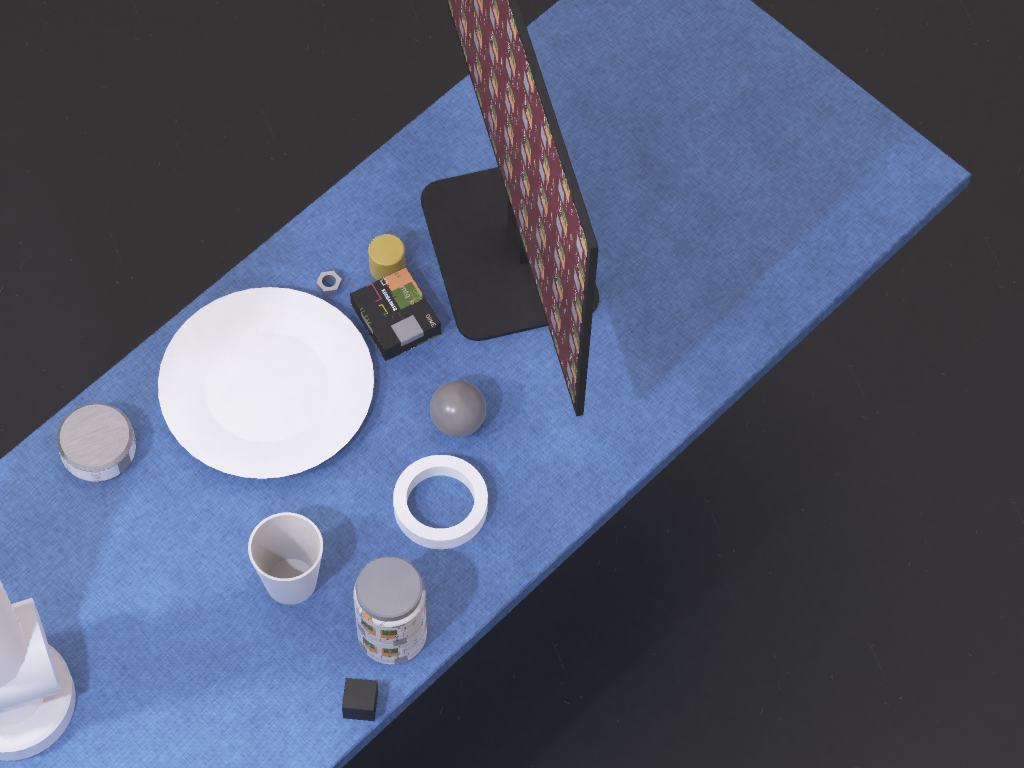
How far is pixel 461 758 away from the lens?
3.313 meters

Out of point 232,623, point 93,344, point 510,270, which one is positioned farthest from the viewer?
point 93,344

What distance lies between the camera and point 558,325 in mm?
2694

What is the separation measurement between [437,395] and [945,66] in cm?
135.9

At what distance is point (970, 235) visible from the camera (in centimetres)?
369.4

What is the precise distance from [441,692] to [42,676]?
0.899 metres

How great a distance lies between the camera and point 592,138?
3.031 m

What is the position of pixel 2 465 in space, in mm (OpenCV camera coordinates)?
(-571, 91, 2819)

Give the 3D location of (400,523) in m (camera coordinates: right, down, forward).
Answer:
(-0.123, 0.154, 2.777)

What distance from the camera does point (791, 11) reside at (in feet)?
12.712

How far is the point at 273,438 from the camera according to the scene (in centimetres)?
283.5

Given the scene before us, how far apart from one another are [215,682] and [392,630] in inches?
8.64

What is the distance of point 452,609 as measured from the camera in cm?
274.8

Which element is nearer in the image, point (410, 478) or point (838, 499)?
point (410, 478)

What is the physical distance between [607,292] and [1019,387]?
896mm

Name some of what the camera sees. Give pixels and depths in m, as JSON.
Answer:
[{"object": "nut", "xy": [329, 277], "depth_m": 2.929}]

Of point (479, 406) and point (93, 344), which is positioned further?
point (93, 344)

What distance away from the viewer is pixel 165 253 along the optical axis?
365.9 centimetres
